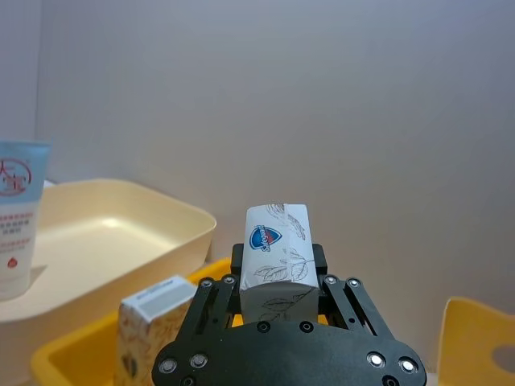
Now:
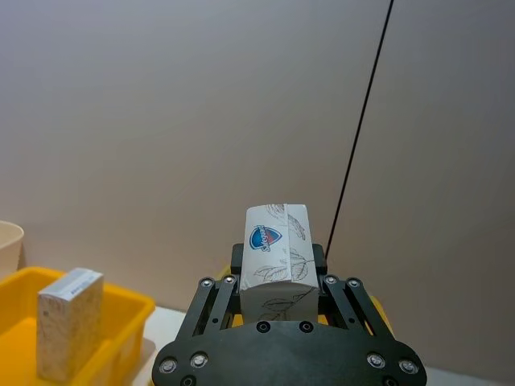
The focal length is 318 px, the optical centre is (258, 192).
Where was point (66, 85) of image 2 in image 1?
[276, 82]
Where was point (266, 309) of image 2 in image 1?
moved
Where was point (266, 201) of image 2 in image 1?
[500, 227]
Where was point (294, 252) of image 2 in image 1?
moved
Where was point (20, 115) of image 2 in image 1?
[229, 111]
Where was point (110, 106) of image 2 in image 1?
[318, 103]
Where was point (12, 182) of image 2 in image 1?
[211, 173]
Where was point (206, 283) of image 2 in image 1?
on the gripper
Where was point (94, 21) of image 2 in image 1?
[314, 15]
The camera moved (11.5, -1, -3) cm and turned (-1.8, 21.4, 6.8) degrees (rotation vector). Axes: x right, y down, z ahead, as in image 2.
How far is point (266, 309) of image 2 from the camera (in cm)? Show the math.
Same point in image 1: it moved, so can't triangulate
Depth by eye ≈ 14.4 cm
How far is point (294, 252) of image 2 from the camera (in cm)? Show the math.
Same point in image 1: it moved, so can't triangulate
Depth by eye ≈ 14.7 cm
